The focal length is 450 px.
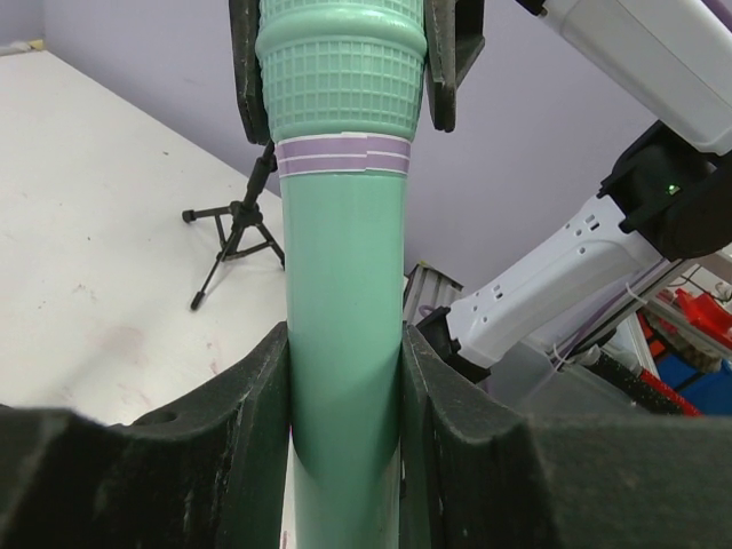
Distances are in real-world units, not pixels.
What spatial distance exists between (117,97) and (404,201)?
78.9cm

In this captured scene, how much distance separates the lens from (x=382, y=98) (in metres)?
0.105

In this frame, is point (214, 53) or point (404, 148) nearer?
point (404, 148)

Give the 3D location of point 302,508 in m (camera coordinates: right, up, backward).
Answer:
(-0.020, -0.068, -0.132)

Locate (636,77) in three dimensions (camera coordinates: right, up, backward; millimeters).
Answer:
(164, 124, -271)

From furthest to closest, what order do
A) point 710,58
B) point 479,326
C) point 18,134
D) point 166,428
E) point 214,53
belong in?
point 214,53
point 18,134
point 479,326
point 710,58
point 166,428

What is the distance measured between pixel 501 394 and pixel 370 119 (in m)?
0.633

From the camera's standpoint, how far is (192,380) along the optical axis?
0.461 metres

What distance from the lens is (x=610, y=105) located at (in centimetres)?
59.2

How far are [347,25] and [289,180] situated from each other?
0.038 m

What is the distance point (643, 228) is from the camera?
0.341 m

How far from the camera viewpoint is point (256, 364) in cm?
10.7

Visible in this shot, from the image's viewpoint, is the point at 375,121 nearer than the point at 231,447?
No

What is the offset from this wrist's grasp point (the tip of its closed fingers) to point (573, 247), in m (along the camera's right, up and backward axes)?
(0.183, 0.047, -0.235)

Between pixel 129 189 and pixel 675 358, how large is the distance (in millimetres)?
1728

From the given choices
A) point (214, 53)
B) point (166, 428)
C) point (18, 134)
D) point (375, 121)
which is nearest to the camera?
point (166, 428)

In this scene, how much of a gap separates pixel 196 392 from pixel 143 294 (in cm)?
46.5

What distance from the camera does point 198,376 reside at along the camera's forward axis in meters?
0.465

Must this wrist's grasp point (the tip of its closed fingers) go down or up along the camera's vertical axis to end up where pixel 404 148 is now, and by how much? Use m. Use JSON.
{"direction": "up", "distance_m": 0.053}

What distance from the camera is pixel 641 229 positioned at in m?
0.342

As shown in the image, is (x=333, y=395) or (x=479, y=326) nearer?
(x=333, y=395)

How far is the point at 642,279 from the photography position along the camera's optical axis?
669 mm

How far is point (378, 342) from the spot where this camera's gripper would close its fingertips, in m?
0.032

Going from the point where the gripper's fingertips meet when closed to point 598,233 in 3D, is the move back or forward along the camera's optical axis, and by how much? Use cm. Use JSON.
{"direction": "forward", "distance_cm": 21.9}

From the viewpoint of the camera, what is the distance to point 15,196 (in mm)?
509

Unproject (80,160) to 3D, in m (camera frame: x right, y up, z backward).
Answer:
(-0.387, 0.160, -0.594)

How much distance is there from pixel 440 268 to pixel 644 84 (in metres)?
0.538
